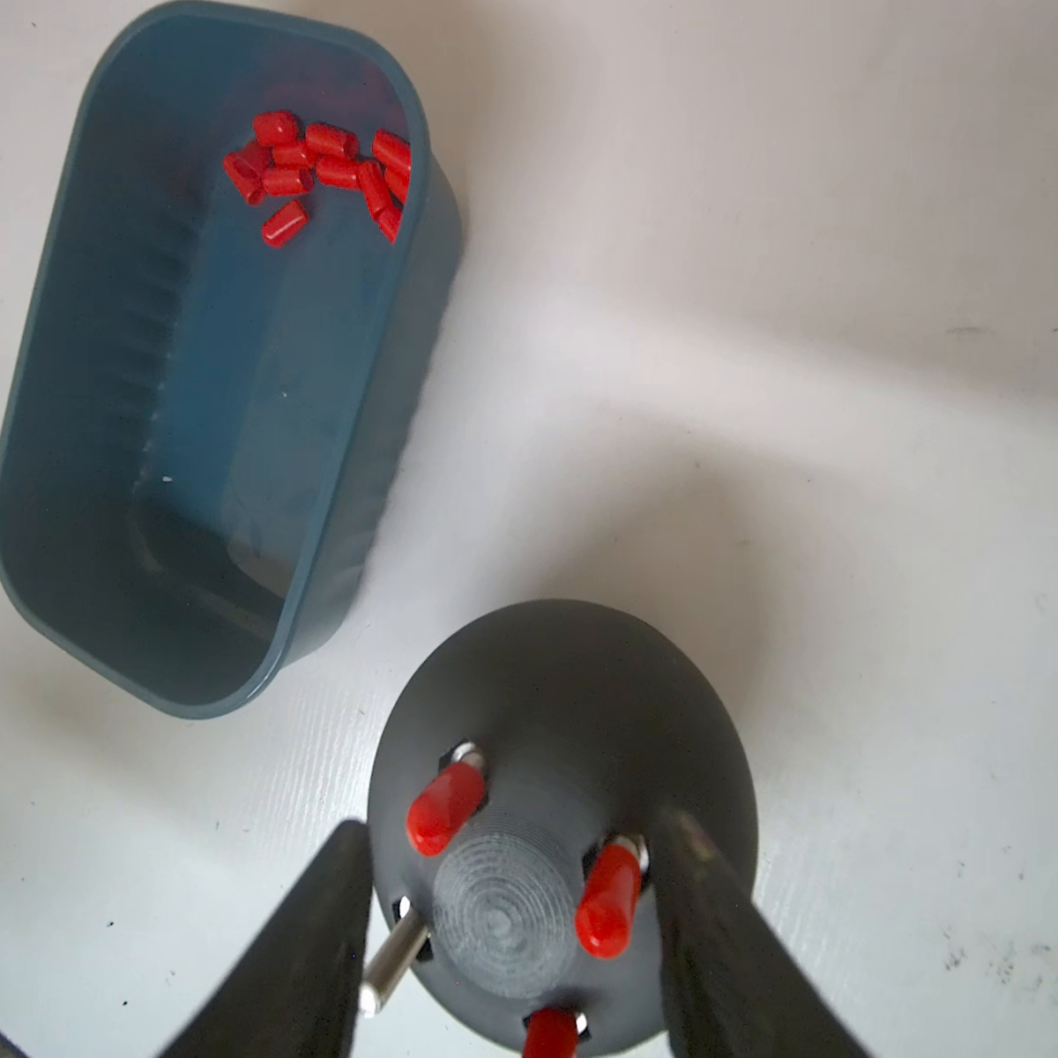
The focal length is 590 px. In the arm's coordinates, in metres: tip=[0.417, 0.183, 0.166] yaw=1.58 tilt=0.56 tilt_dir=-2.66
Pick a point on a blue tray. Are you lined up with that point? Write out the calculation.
Blue tray: pixel (221, 368)
Where the gripper would land: (563, 751)
Gap right in the picture ≈ -0.200 m
Gap up in the picture ≈ 0.129 m
Picture right, in the arm's axes = (cos(yaw), sin(yaw)) = (cos(1.58), sin(1.58)) = (-0.009, 1.000)
Picture up, in the arm's axes = (-sin(yaw), cos(yaw)) = (-1.000, -0.009)
Move = gap right * picture right + gap up * picture up = -0.200 * (-0.009, 1.000) + 0.129 * (-1.000, -0.009) = (-0.127, -0.201) m
Goal = tip + move = (0.417, 0.183) + (-0.127, -0.201) = (0.290, -0.018) m
Length of the move = sqrt((-0.127)^2 + (-0.201)^2) = 0.238 m
Lined up (within 0.02 m)? 0.238 >= 0.02, so no
